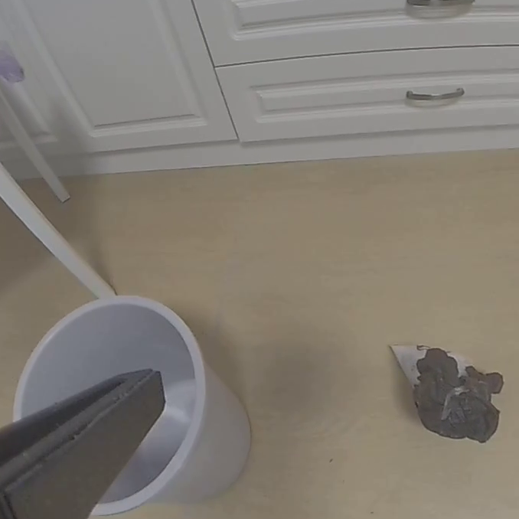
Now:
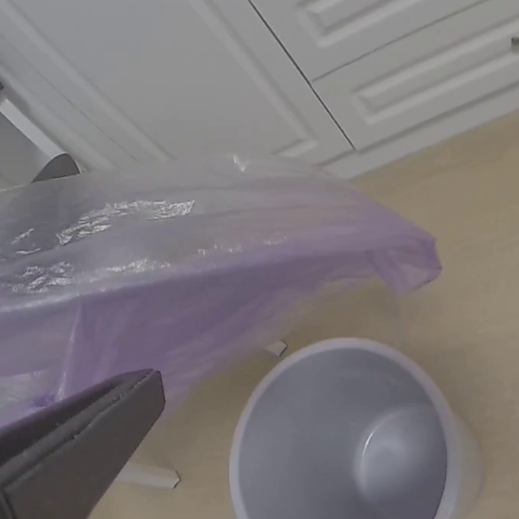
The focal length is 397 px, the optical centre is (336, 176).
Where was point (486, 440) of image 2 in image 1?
[259, 433]
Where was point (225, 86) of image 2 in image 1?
[138, 42]
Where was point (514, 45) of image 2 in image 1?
[408, 98]
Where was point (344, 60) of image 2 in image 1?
[251, 57]
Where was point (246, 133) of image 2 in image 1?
[144, 91]
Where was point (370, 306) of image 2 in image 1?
[201, 285]
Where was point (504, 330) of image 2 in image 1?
[306, 342]
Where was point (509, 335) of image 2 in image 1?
[309, 348]
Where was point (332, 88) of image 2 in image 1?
[233, 78]
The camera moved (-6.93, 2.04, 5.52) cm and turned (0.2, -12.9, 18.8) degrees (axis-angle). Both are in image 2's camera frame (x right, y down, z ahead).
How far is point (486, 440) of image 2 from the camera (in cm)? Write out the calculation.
Same point in image 1: (259, 433)
Lens distortion: too large to triangulate
Depth by eye ≈ 43.7 cm
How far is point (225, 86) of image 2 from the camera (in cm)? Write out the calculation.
Same point in image 1: (138, 42)
Lens distortion: too large to triangulate
Depth by eye ≈ 66.1 cm
